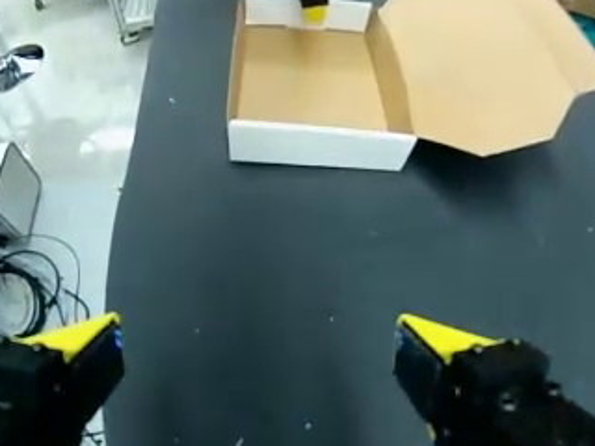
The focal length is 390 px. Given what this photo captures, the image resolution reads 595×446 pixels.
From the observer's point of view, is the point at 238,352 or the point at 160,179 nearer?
the point at 238,352

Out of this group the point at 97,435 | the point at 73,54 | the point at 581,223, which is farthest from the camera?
the point at 73,54

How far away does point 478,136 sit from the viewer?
0.27 m

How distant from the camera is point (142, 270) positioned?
0.865 ft

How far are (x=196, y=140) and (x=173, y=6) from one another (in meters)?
0.24

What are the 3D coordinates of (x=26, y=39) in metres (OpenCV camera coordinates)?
(-1.455, -0.958, 1.559)

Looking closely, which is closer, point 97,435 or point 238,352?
point 238,352

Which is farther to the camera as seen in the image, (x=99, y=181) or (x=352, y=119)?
(x=99, y=181)

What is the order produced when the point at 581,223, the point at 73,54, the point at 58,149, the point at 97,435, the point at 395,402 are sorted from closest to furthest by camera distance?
the point at 395,402 → the point at 581,223 → the point at 97,435 → the point at 58,149 → the point at 73,54

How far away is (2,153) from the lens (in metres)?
0.81

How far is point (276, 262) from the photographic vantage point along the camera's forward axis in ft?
0.90

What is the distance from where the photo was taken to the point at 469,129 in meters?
0.28

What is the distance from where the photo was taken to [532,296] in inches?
10.67

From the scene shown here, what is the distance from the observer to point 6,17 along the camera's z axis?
1.69 m

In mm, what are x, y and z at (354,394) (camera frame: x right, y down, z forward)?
(38, 112, 235)

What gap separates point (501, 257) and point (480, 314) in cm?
5.4

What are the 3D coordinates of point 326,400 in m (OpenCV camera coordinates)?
(0.021, 0.114, 0.232)

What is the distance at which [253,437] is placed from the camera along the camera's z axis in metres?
0.22

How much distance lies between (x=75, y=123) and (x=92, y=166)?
25.7 centimetres

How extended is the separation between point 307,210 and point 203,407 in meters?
0.16

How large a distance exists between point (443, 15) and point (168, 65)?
0.949 feet

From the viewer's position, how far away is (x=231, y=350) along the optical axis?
24.3 centimetres

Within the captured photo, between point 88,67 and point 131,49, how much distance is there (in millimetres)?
213
